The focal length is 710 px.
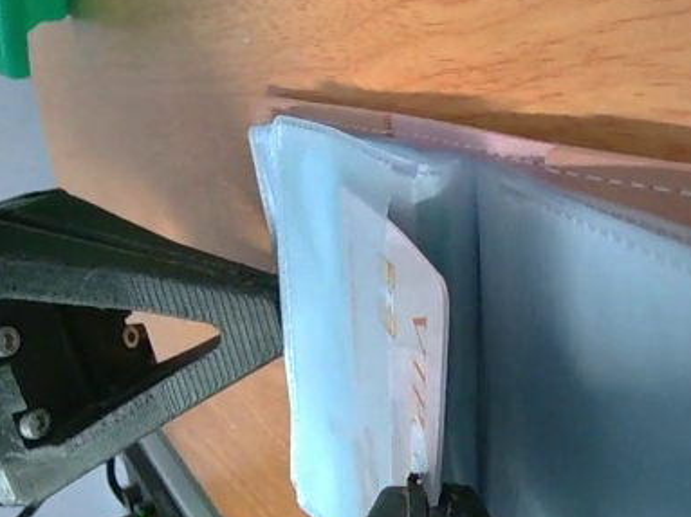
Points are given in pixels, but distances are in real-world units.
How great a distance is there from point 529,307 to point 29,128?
616mm

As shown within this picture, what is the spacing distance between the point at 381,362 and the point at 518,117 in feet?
0.147

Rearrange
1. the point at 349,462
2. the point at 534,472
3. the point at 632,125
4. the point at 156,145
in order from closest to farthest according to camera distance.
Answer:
the point at 632,125 → the point at 534,472 → the point at 349,462 → the point at 156,145

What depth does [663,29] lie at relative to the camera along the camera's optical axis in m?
0.072

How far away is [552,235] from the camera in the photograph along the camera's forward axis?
85mm

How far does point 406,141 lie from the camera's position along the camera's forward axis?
0.391 feet

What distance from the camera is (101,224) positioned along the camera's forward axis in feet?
0.591

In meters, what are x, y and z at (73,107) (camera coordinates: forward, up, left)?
(0.423, 0.086, 0.154)

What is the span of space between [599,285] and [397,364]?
0.119 ft

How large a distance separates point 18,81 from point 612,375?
2.070 ft

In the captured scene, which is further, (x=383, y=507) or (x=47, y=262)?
(x=47, y=262)

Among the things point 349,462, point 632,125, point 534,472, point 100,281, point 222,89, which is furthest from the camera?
point 222,89

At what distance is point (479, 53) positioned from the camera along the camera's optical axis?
9.9 cm

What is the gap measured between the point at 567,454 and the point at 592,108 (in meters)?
0.045

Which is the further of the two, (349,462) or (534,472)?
(349,462)

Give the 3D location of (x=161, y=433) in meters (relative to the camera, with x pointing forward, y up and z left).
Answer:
(0.420, -0.101, 0.105)

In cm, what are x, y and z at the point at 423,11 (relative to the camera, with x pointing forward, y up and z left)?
(10.9, 3.8, -1.2)

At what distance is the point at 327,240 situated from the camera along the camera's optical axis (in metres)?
0.131

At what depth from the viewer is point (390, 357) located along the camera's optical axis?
4.28 inches

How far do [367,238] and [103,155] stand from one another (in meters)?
0.294

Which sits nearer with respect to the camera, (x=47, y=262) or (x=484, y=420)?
(x=484, y=420)

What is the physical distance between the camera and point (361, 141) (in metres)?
0.120

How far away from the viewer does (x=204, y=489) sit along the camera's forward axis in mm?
348
